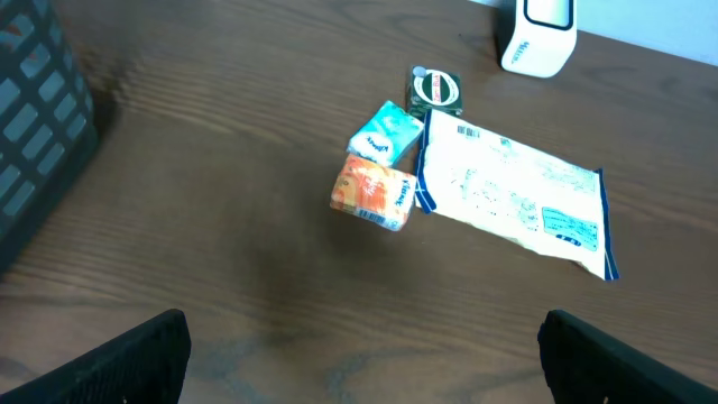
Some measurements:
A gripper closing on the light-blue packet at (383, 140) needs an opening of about 4.8 centimetres.
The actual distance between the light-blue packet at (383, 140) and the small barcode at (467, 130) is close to 9.2 centimetres.
